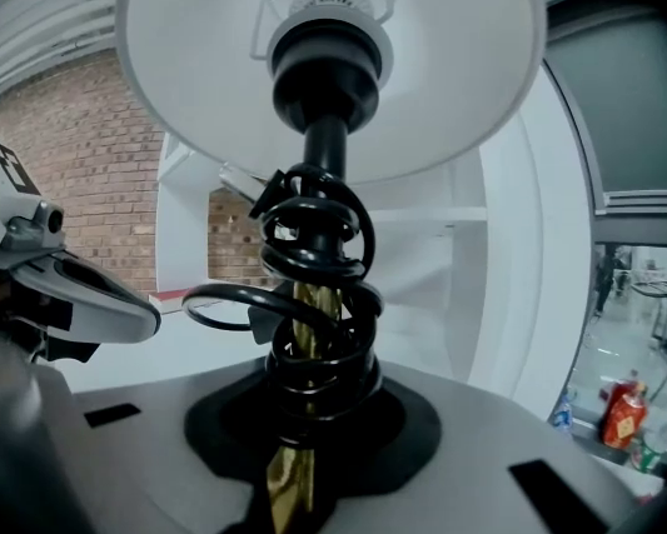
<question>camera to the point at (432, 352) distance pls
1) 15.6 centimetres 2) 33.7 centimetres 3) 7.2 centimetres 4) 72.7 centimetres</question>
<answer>2)</answer>
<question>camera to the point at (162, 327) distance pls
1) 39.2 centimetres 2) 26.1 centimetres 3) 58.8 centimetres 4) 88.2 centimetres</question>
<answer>1)</answer>
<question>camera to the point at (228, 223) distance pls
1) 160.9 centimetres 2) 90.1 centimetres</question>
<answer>2)</answer>
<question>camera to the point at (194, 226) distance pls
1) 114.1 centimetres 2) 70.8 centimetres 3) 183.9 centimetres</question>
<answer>2)</answer>
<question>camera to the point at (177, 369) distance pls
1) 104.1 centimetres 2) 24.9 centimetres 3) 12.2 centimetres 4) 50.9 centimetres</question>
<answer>2)</answer>
